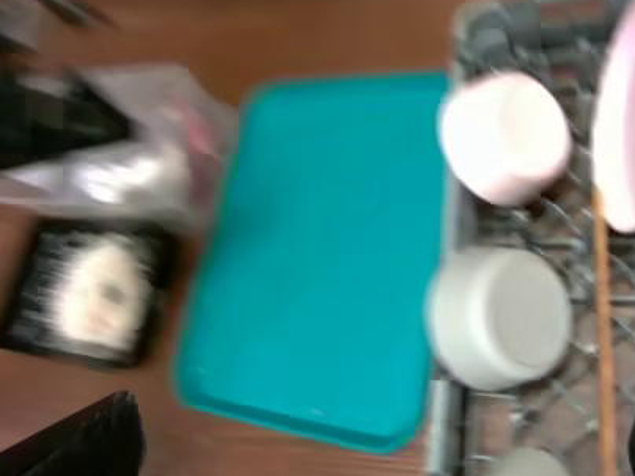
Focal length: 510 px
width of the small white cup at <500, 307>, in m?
Around 0.112 m.

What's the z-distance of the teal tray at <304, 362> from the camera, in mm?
Around 558 mm.

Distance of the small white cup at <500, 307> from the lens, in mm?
Around 376 mm.

